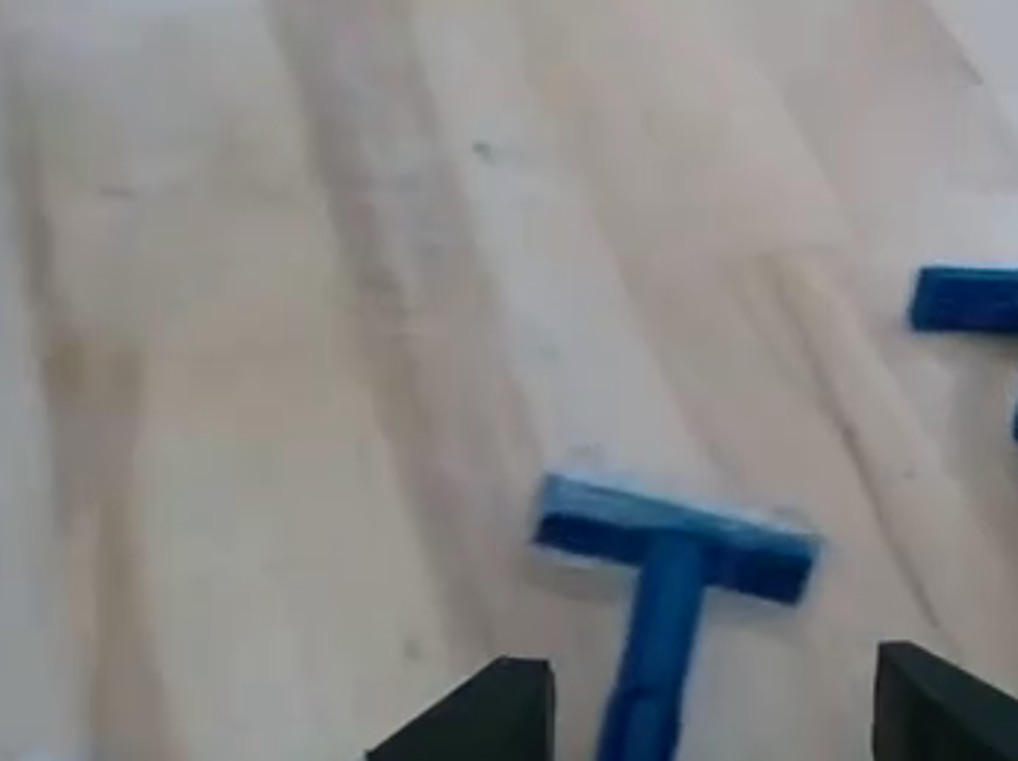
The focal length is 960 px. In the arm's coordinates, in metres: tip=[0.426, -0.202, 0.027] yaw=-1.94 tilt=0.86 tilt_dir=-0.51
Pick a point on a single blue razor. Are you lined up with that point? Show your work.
Single blue razor: at (659, 606)
Spot straight below the gripper: (677, 718)
Gap right in the image ≈ -0.001 m
Gap up in the image ≈ 0.017 m
Image right, in the arm's axes = (cos(yaw), sin(yaw)) = (cos(-1.94), sin(-1.94)) = (-0.361, -0.933)
Image up, in the arm's axes = (-sin(yaw), cos(yaw)) = (0.933, -0.361)
Move = gap right · image right + gap up · image up = -0.001 · (-0.361, -0.933) + 0.017 · (0.933, -0.361) = (0.016, -0.005) m
Goal = tip + move = (0.426, -0.202) + (0.016, -0.005) = (0.442, -0.207) m
Length of the move = √(0.016² + (-0.005)²) = 0.017 m
Lined up (within 0.02 m)? 0.017 < 0.02, so yes
